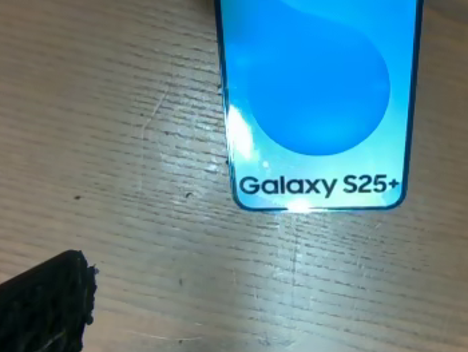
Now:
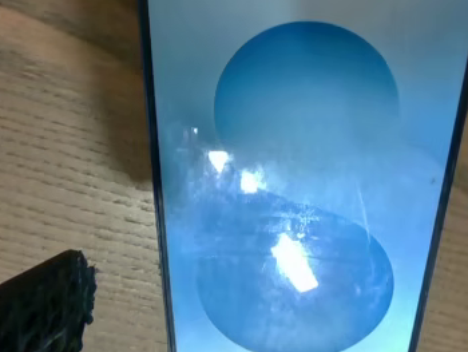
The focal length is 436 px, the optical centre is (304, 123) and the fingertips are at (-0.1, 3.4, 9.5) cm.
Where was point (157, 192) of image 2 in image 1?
[217, 12]
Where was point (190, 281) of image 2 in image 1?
[242, 78]
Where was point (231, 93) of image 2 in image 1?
out of view
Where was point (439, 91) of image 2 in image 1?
out of view
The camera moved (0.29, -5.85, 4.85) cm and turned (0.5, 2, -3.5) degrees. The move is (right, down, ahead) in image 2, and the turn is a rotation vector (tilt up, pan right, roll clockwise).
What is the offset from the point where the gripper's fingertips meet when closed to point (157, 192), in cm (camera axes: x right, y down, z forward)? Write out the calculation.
Same point in image 1: (217, 12)
Lens distortion: small
Corrected for the turn = (217, 12) rotated by (-0.5, -2, 3.5) degrees = (208, 10)
Shift in y = 10 - 192 = -182 px
Pixels from centre = 10 - 123 = -113 px
Depth = (focal length * move down - pixels from centre * move ahead) / shift = (436 * (-5.85) - (-113) * 4.85) / (-182) = (-2550.6 - (-548.05)) / (-182) = -2002.55 / (-182) = 11.0 cm
Right of the camera = (x - centre x) * depth / focal length = (157 - 304) * 11.0 / 436 = -3.7 cm
Down from the camera = (y - centre y) * depth / focal length = (192 - 123) * 11.0 / 436 = 1.7 cm
From the fingertips = (right, down, depth) - fingertips = (-3.7, 1.7, 11.0) - (-0.1, 3.4, 9.5) = (-3.6, -1.7, 1.5) cm
Between the fingers? no
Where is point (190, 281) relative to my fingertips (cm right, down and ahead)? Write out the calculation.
Same point in image 1: (242, 78)
Lens distortion: small
Corrected for the turn = (242, 78) rotated by (-0.5, -2, 3.5) degrees = (229, 77)
Shift in y = 77 - 281 = -204 px
Pixels from centre = 77 - 123 = -46 px
Depth = (focal length * move down - pixels from centre * move ahead) / shift = (436 * (-5.85) - (-46) * 4.85) / (-204) = (-2550.6 - (-223.1)) / (-204) = -2327.5 / (-204) = 11.4 cm
Right of the camera = (x - centre x) * depth / focal length = (190 - 304) * 11.4 / 436 = -3.0 cm
Down from the camera = (y - centre y) * depth / focal length = (281 - 123) * 11.4 / 436 = 4.1 cm
From the fingertips = (right, down, depth) - fingertips = (-3.0, 4.1, 11.4) - (-0.1, 3.4, 9.5) = (-2.9, 0.7, 1.9) cm
Between the fingers? maybe
